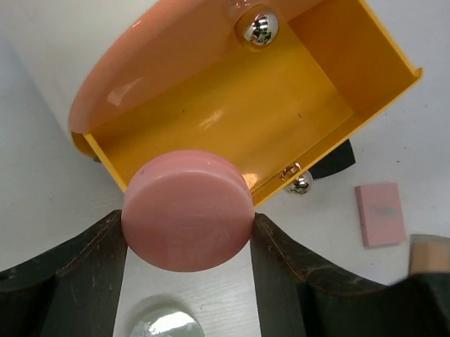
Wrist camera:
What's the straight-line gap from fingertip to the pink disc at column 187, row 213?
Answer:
Estimated at 1.9 centimeters.
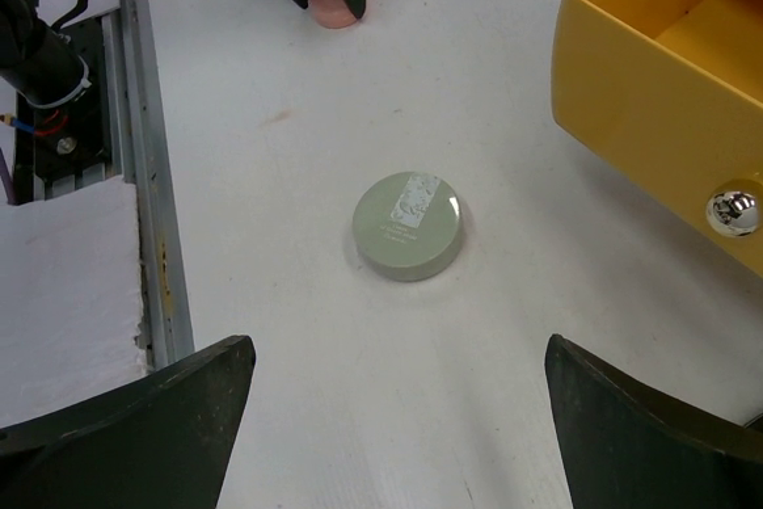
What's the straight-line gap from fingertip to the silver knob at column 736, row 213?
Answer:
Estimated at 14.6 centimeters.
